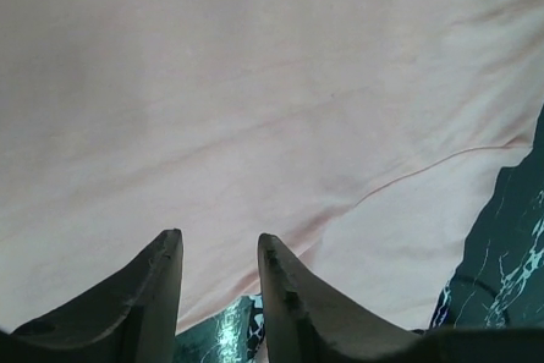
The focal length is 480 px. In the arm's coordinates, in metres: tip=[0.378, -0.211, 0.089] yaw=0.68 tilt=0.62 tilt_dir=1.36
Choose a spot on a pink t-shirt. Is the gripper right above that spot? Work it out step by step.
Pink t-shirt: at (81, 70)
Going straight down, the gripper lands at: (137, 154)
Gap right in the image ≈ -0.020 m
Gap up in the image ≈ 0.039 m
Image right, in the arm's axes = (cos(yaw), sin(yaw)) = (cos(0.68), sin(0.68)) = (0.778, 0.629)
Image up, in the arm's axes = (-sin(yaw), cos(yaw)) = (-0.629, 0.778)
Move = gap right * image right + gap up * image up = -0.020 * (0.778, 0.629) + 0.039 * (-0.629, 0.778) = (-0.040, 0.018) m
Goal = tip + move = (0.378, -0.211) + (-0.040, 0.018) = (0.338, -0.193) m
Length of the move = sqrt((-0.040)^2 + 0.018^2) = 0.044 m
Lined up (within 0.02 m)? 0.044 >= 0.02, so no
